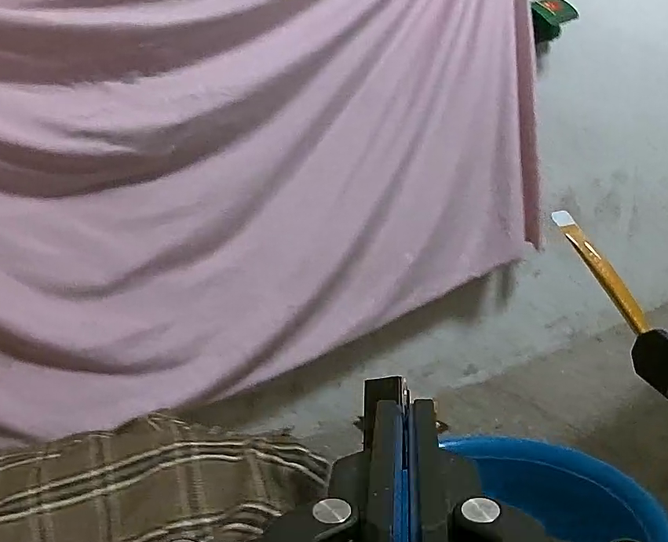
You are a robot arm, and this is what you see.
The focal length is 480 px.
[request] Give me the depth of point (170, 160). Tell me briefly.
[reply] 86.6 cm from the camera.
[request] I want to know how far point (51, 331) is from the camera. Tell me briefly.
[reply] 77.3 cm, roughly.
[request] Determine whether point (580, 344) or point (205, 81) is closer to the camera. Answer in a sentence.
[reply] It looks like point (205, 81) is nearer.
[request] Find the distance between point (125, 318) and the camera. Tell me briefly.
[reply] Roughly 85.2 cm.
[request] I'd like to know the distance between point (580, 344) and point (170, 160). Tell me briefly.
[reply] Close to 142.6 cm.
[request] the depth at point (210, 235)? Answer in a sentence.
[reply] Point (210, 235) sits about 92.1 cm away.
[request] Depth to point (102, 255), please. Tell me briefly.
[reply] About 83.3 cm from the camera.
